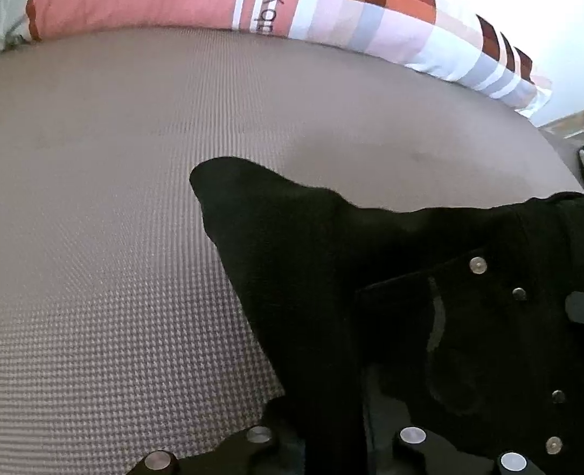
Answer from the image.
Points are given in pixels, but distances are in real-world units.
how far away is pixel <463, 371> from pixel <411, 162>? Roughly 0.20 metres.
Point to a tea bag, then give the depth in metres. Not in this picture.
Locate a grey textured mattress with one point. <63, 242>
